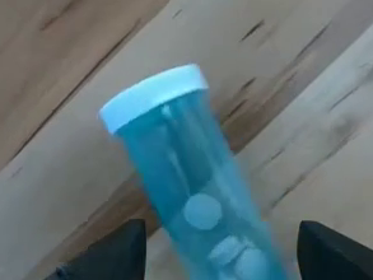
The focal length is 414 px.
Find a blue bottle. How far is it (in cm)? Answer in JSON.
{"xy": [201, 219], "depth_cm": 10.3}
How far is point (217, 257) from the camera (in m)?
0.103
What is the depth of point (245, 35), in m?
0.117
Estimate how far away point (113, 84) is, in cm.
12.0
